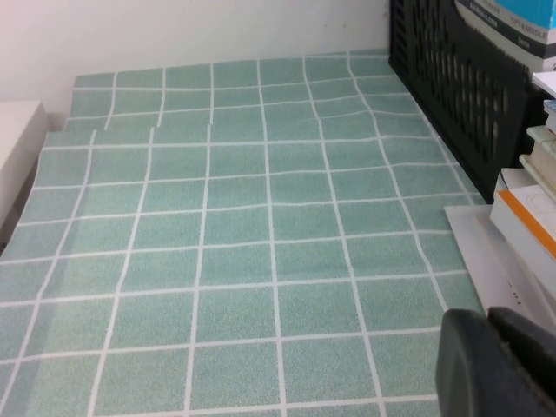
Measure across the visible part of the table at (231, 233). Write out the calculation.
Physical span ≈ 30.3 cm
Endpoints: (14, 236), (446, 232)
Span in pixels = √((446 - 14)² + (236 - 232)²) = 432 px
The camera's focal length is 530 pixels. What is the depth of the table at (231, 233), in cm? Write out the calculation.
Distance = focal length · physical span / span in pixels = 530 · 30.3 / 432 = 37.2 cm
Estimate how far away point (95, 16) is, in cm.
52.8
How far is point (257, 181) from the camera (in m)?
0.416
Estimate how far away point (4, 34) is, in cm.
52.7
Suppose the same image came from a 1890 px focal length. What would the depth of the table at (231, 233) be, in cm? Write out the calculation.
Distance = focal length · physical span / span in pixels = 1890 · 30.3 / 432 = 132.6 cm
